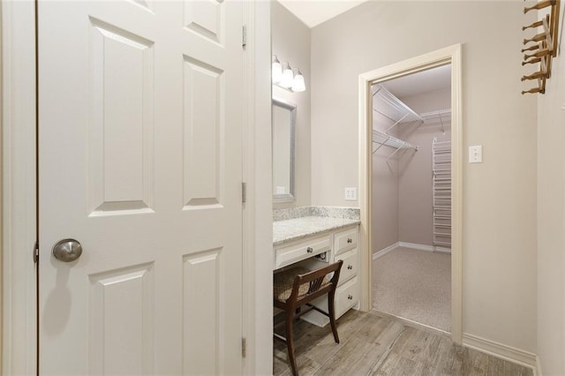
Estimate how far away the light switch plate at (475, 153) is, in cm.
173.4
